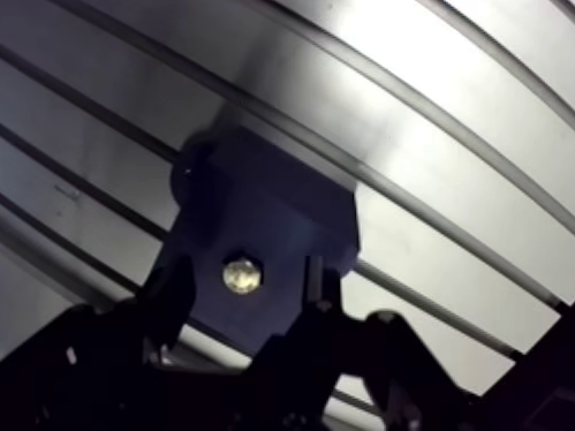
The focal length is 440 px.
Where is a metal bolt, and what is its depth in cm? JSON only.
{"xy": [240, 270], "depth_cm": 18.7}
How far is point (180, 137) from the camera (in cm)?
23.9
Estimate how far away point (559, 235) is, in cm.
25.8
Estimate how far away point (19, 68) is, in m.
0.22
